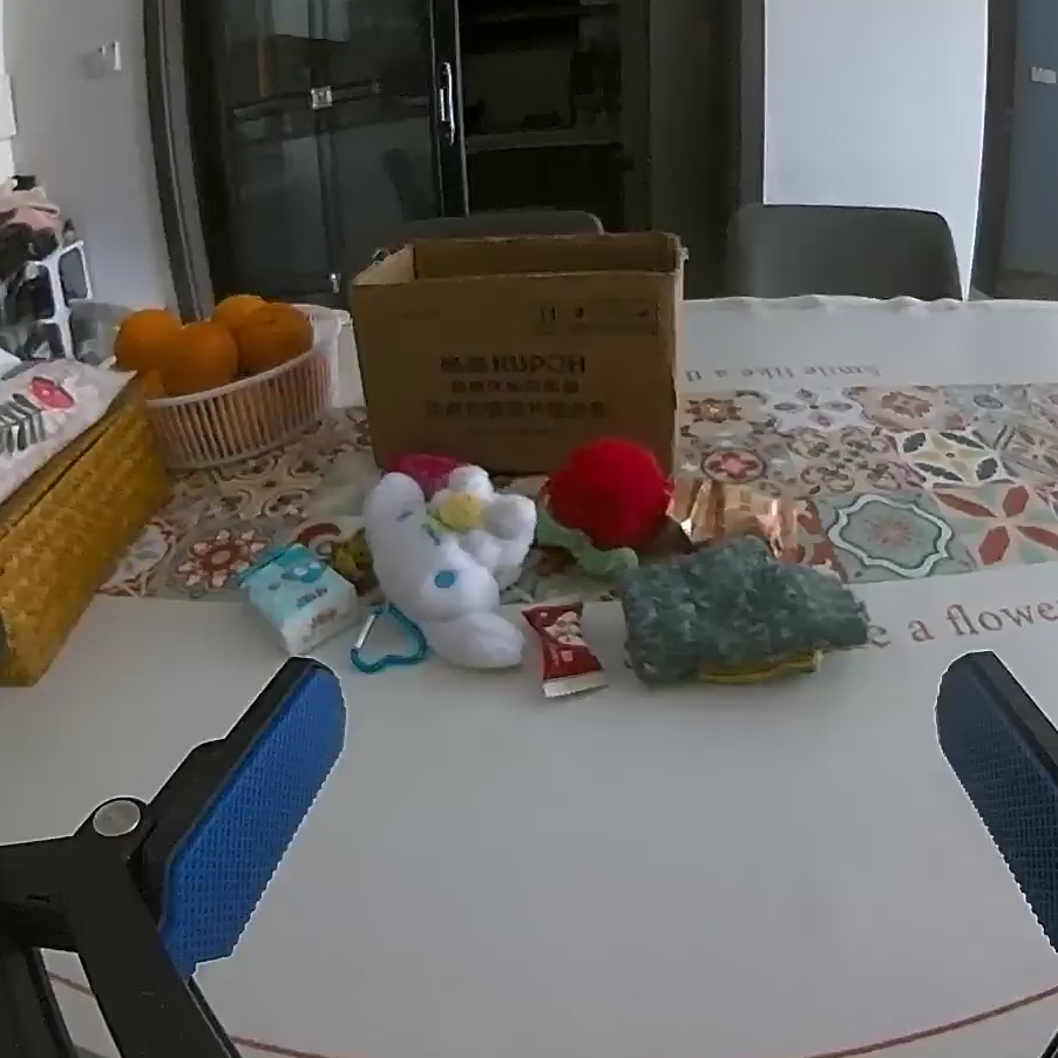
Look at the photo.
If the white plush dog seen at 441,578 were picked up and set down at the wicker box seen at 43,553, it would have traveled across the image to the left.
The horizontal direction the wicker box seen at 43,553 must move in the image to reach the cardboard box seen at 500,351 is right.
In this picture, the wicker box seen at 43,553 is positioned, with respect to the red pompom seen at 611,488, to the left.
Vertical direction of the white plush dog from the cardboard box seen at 500,351 in the frame: down
the on-screen vertical direction for getting the cardboard box seen at 500,351 to the wicker box seen at 43,553 is down
